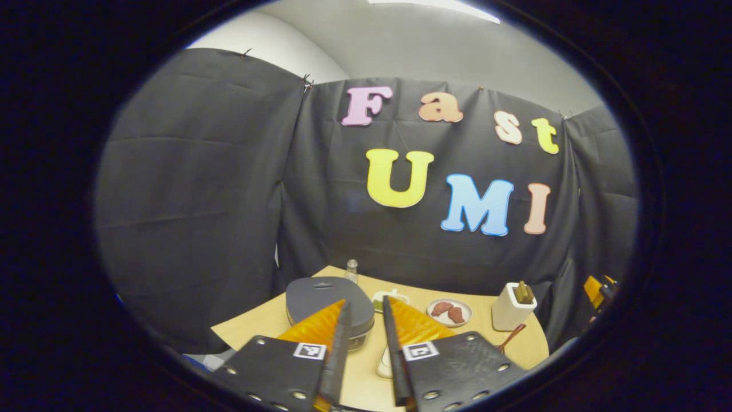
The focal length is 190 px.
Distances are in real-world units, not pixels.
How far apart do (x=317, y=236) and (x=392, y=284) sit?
54.7 centimetres

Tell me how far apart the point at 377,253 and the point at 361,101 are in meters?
1.043

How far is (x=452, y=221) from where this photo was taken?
0.852 m

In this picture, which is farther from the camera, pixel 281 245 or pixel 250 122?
pixel 281 245

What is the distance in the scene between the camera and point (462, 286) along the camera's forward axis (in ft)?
2.800

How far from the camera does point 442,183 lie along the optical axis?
85.4 centimetres

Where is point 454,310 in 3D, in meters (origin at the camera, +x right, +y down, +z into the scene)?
(0.393, 0.500, 0.631)

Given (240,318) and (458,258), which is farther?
(458,258)

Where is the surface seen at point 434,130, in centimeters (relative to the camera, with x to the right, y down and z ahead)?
(36.2, -48.2, 83.2)

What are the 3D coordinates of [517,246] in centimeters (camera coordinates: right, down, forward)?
(83.5, 22.0, 73.8)

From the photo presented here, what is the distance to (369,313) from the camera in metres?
0.407

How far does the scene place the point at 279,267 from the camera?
3.725 ft

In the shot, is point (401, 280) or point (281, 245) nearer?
point (401, 280)

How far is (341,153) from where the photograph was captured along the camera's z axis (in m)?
1.011

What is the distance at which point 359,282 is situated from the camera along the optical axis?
89.8 cm

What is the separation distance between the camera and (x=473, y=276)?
2.726 feet

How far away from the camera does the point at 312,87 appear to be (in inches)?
39.85

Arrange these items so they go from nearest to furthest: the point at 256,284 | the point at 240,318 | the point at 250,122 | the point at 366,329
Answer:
the point at 366,329 < the point at 240,318 < the point at 250,122 < the point at 256,284

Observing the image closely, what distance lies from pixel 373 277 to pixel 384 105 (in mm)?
1152

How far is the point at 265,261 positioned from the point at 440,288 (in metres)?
1.074

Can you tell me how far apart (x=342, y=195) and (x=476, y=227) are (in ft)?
2.458

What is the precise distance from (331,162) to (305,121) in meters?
0.410

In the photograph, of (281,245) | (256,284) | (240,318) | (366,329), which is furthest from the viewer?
(281,245)
